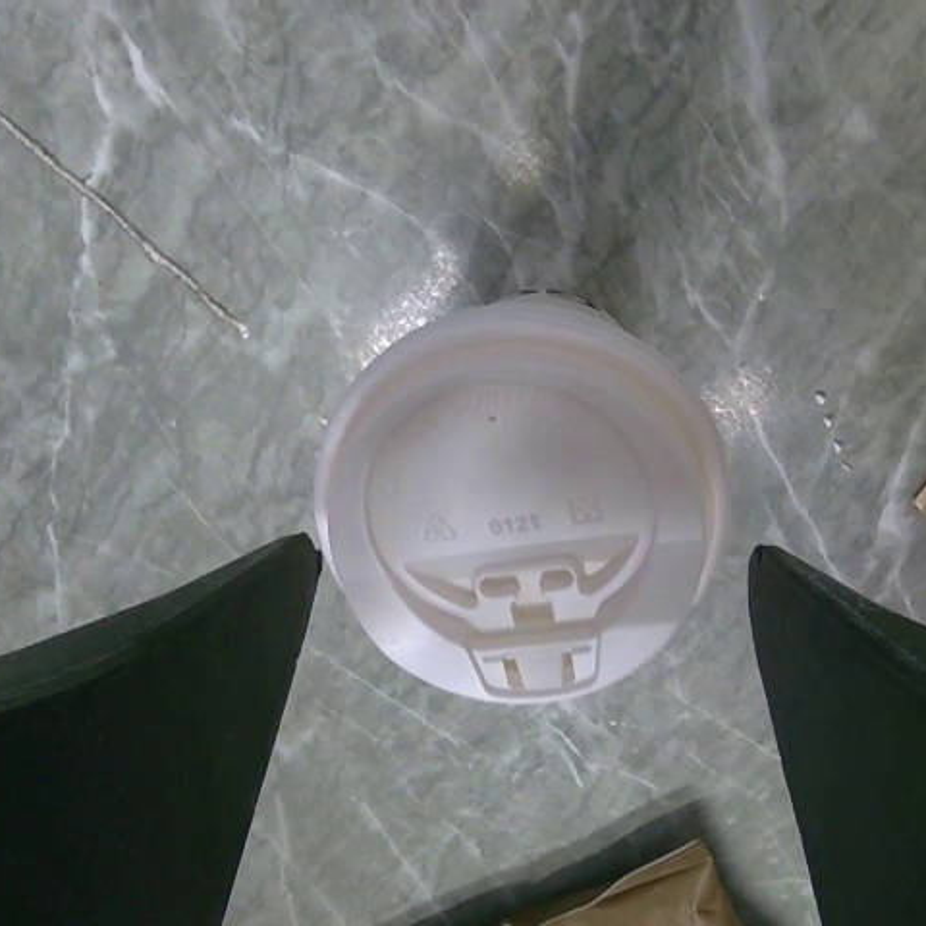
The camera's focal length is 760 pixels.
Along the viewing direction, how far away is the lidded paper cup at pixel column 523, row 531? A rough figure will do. about 6 in
